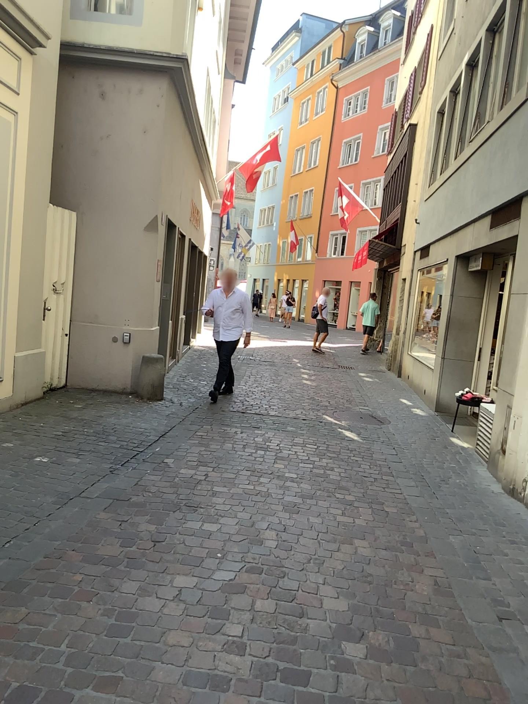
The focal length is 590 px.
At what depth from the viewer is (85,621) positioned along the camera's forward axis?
94.6 inches

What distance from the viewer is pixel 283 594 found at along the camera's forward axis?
2771 mm

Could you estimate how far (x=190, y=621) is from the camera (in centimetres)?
246

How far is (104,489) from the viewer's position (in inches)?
156

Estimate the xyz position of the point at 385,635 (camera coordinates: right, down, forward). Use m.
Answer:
(0.52, 1.23, 2.53)

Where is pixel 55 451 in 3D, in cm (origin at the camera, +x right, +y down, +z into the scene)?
(-167, 80, 467)

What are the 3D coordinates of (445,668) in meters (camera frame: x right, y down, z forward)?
(0.72, 1.28, 2.35)

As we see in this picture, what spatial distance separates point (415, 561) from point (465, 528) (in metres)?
0.80

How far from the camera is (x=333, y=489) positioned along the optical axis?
4.45 meters

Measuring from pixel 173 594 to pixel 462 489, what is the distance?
2.96m

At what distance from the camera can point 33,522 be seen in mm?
3359

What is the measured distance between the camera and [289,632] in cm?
246

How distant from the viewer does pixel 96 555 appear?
9.83ft

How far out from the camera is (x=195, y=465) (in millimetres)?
4695

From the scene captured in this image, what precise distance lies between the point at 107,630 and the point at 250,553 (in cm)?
99
